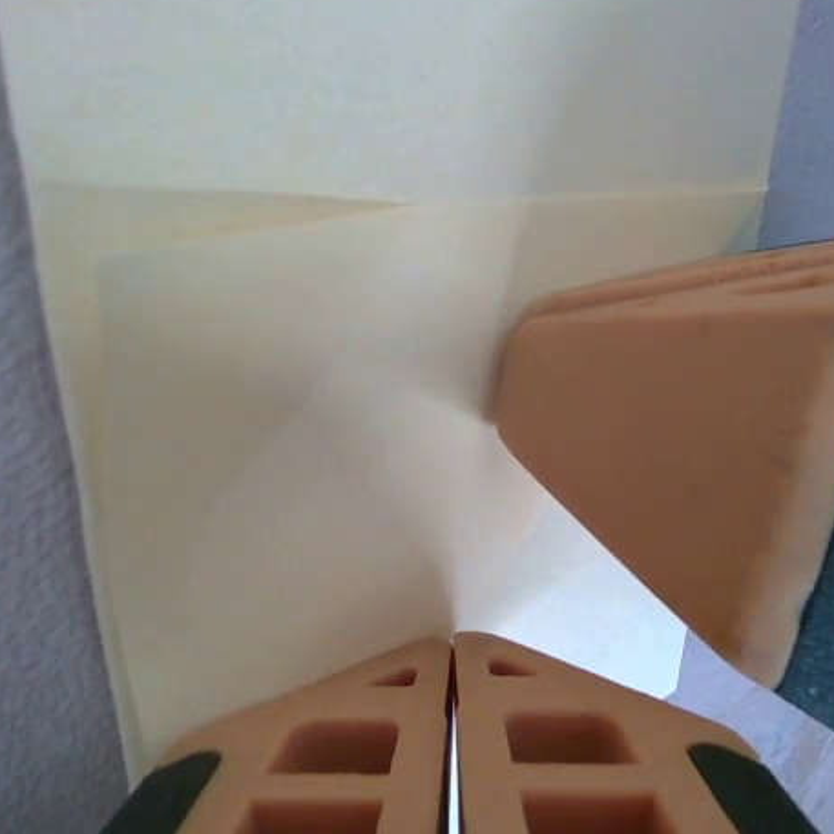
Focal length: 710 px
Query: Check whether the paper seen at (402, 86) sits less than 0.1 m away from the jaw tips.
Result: yes
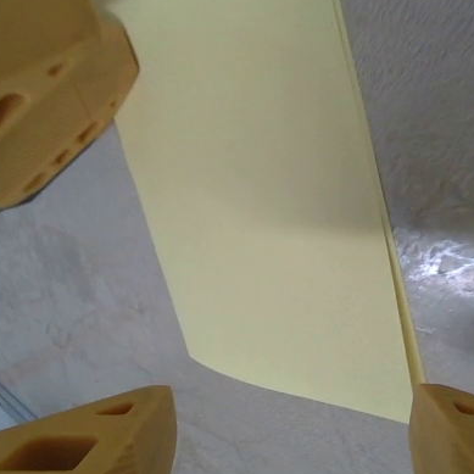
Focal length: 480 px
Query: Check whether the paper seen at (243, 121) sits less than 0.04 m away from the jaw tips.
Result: no
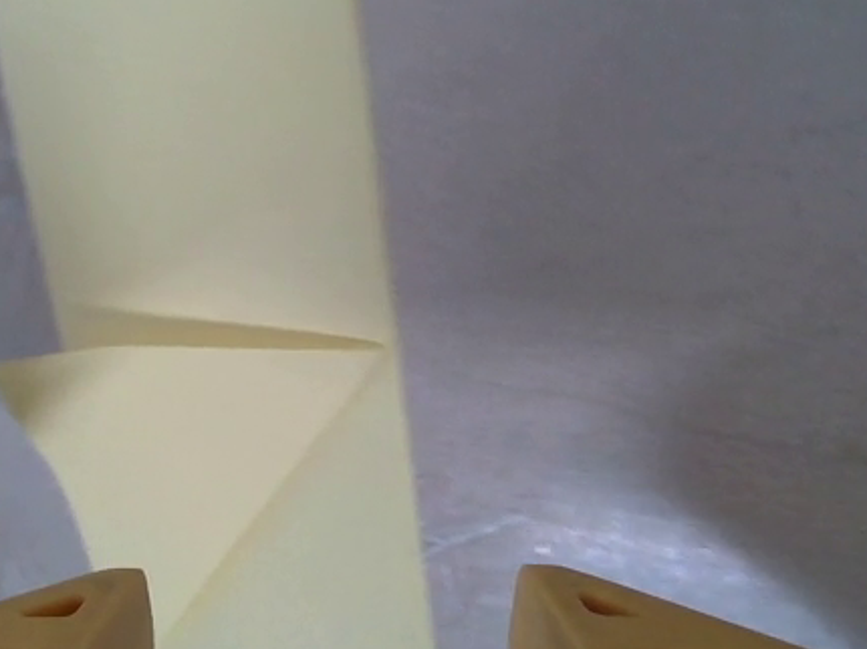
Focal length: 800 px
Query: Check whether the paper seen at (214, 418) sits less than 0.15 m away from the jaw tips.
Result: yes
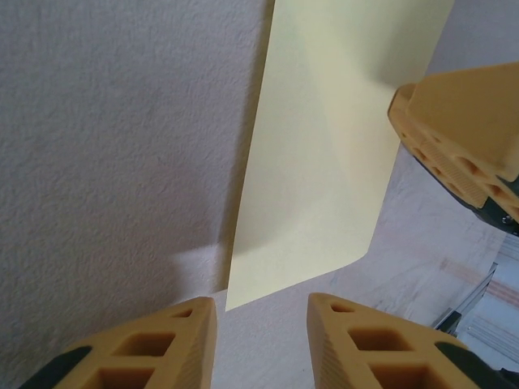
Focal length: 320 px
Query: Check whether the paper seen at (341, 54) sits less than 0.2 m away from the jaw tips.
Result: yes
